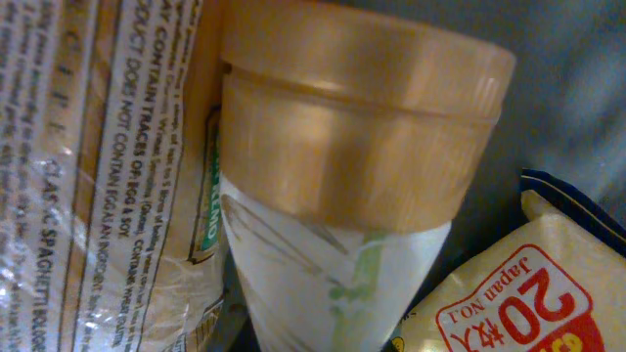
sensor-to-pixel x=298, y=291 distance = 6.9 centimetres.
pixel x=324, y=297 camera distance = 7.0 centimetres.
3D distance between pixel x=324, y=297 and pixel x=298, y=291 = 0.6 centimetres.
